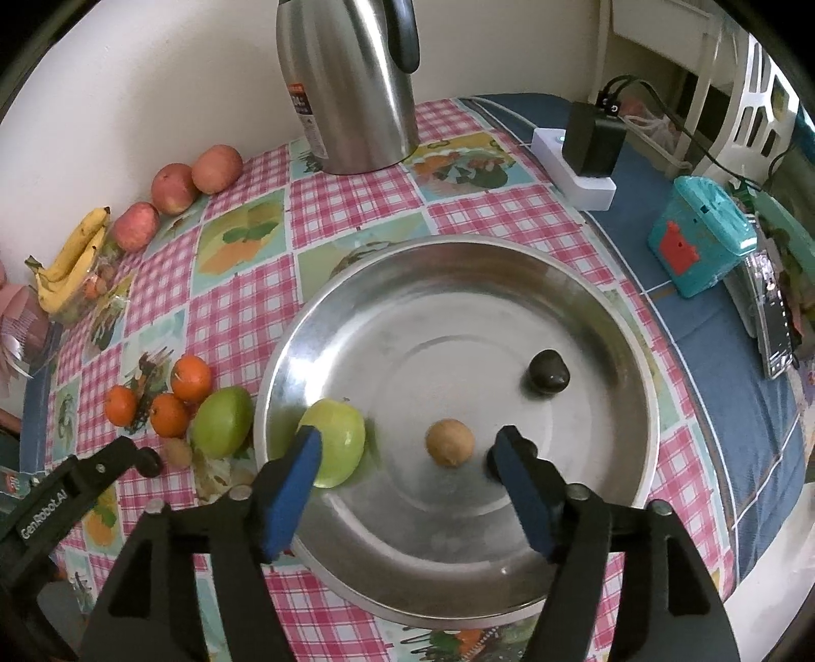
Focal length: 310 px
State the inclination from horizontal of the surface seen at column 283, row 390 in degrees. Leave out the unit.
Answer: 58
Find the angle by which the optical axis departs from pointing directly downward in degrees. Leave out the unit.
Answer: 27
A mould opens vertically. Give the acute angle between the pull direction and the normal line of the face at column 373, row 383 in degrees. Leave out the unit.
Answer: 4
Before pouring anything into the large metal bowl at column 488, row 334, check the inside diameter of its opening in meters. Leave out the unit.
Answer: 0.222
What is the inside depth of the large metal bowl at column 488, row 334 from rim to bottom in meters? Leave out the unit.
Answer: 0.032
